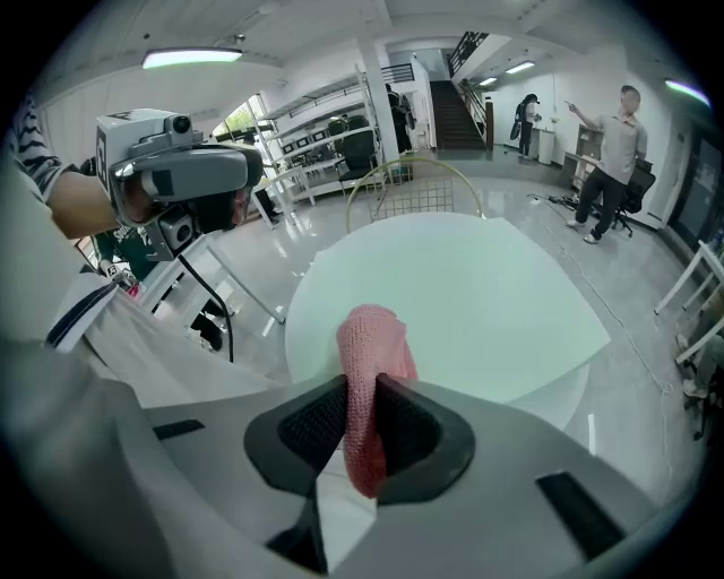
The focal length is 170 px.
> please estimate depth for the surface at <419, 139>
Its depth is about 3.404 metres.
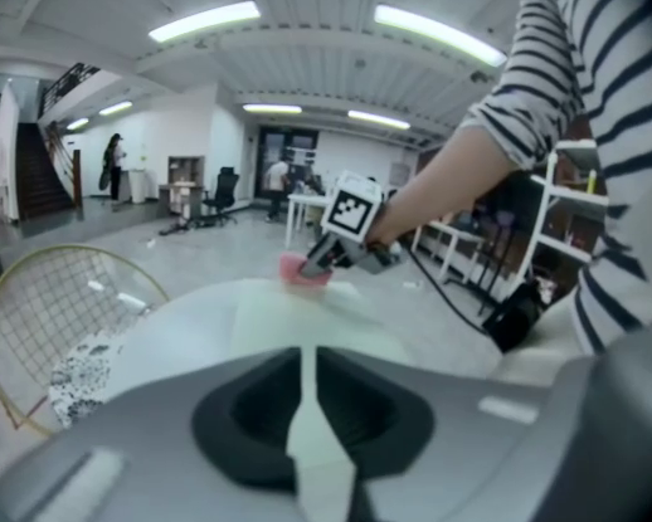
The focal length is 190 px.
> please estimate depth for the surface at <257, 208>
Its depth is about 5.049 metres.
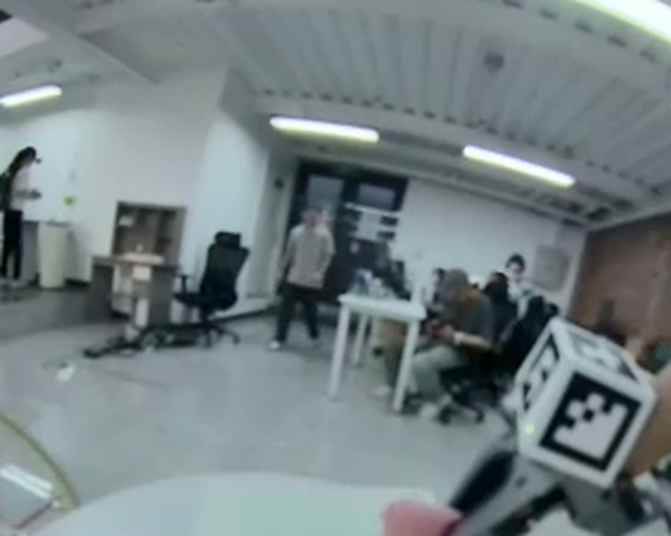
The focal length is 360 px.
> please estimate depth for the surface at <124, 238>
Its depth is about 3.956 metres.
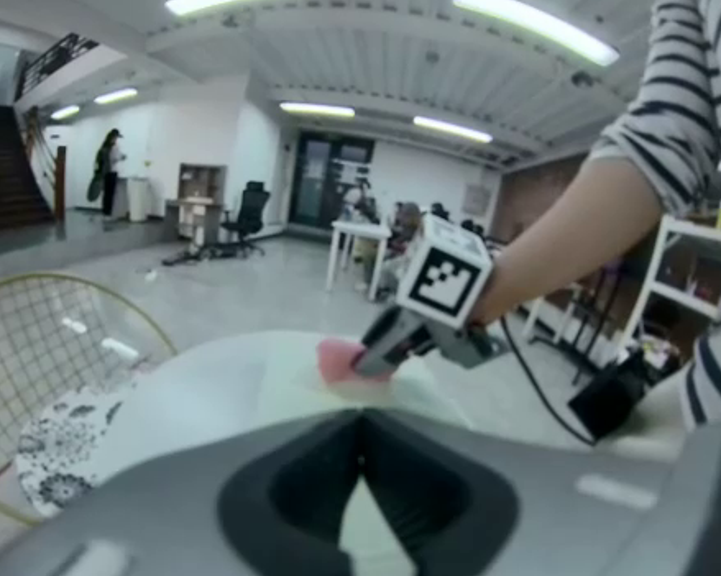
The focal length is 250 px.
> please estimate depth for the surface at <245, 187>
Its depth is about 3.685 metres.
